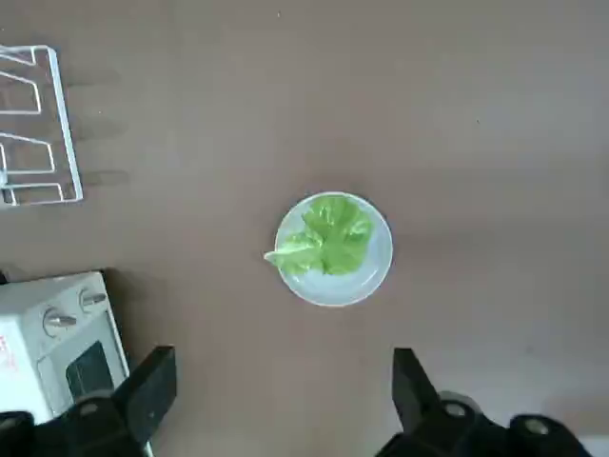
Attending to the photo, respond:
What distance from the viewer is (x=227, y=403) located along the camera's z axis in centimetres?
66.8

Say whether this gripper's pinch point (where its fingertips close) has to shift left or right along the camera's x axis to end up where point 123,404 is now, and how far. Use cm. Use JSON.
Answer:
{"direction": "left", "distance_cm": 4.5}

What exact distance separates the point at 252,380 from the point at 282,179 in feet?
1.179

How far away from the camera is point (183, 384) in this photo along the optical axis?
2.171ft

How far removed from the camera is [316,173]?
58.0 cm

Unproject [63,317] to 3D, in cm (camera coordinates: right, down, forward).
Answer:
(-31.9, 11.0, 48.0)

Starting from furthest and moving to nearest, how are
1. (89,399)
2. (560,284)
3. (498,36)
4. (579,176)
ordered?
(560,284) > (579,176) > (498,36) > (89,399)

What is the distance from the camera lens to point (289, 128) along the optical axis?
56.7 cm

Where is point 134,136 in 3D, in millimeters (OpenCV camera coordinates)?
(-268, -152, 574)

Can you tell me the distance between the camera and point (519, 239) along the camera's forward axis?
594 mm

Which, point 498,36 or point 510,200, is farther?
point 510,200

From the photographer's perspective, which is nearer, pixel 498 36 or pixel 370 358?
pixel 498 36

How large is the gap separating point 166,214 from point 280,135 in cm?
22.3

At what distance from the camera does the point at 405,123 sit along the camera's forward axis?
561 mm

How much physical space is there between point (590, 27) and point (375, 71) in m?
0.311

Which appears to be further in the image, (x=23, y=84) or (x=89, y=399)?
(x=23, y=84)

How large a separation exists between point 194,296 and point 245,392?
19.9cm

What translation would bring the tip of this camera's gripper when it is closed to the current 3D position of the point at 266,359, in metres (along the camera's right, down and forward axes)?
(-0.061, 0.170, 0.492)

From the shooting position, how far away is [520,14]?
52.7cm

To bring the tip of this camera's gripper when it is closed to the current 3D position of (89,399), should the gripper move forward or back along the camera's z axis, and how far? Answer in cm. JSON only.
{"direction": "back", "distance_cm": 5.6}

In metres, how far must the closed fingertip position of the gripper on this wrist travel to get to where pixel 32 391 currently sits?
0.444

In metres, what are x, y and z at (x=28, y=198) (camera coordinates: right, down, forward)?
(-0.452, -0.057, 0.595)

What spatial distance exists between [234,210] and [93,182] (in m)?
0.231

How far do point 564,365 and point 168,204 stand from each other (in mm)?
729

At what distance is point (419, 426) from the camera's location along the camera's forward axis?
9.2cm

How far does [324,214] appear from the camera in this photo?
0.579 m

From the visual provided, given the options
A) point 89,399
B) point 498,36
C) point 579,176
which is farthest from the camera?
point 579,176
